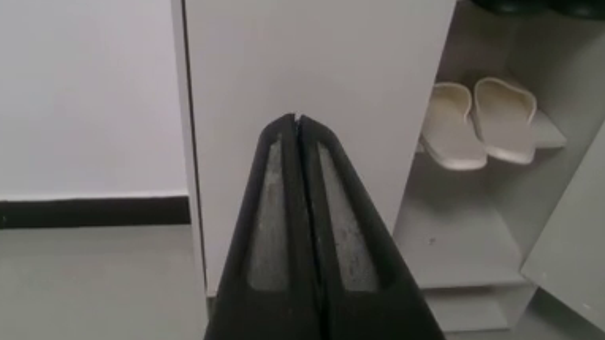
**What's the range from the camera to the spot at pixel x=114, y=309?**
approximately 807 millimetres

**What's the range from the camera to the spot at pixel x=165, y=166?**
approximately 854 millimetres

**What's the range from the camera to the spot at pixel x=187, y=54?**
approximately 438 millimetres

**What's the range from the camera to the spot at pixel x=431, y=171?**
approximately 898 millimetres

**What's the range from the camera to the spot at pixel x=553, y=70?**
approximately 700 millimetres

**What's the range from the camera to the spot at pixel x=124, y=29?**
approximately 689 millimetres

